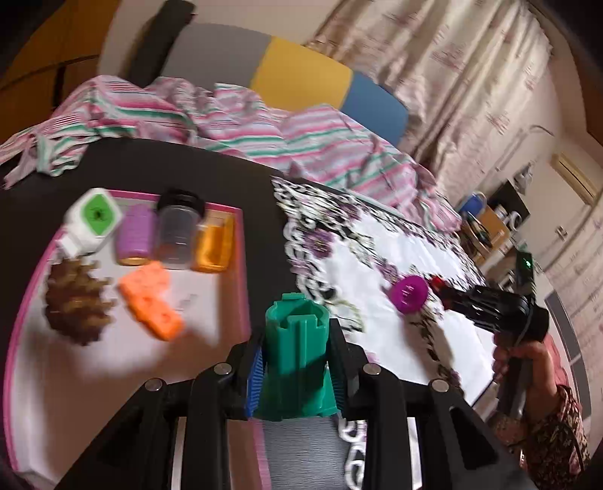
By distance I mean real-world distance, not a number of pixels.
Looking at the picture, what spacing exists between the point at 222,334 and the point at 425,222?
0.744 meters

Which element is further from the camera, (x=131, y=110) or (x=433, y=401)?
(x=131, y=110)

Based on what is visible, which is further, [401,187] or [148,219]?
[401,187]

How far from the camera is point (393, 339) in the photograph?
0.850 feet

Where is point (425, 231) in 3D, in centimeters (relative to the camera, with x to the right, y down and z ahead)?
(39.2, -9.6, 62.2)

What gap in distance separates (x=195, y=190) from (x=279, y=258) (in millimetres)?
153

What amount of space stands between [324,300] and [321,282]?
2.6 cm

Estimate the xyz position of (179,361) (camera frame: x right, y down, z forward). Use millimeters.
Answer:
(-87, 73, 147)

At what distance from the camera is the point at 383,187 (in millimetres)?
661

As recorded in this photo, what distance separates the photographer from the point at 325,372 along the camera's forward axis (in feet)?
0.316

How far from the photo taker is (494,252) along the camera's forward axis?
1727 millimetres

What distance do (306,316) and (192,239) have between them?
13.7 cm

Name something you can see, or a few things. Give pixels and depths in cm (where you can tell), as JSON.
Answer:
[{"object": "black lid", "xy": [181, 199], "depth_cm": 19.1}, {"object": "worktop", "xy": [151, 166], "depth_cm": 28.5}, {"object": "pink tray", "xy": [241, 264]}, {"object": "orange block", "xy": [151, 299], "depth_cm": 14.7}]

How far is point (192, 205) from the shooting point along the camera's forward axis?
0.647 feet

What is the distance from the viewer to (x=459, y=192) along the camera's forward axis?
1422 mm

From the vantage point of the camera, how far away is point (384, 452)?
0.038 m

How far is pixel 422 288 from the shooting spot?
0.288 m

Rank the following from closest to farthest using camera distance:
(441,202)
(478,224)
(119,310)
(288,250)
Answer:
(119,310) → (288,250) → (441,202) → (478,224)
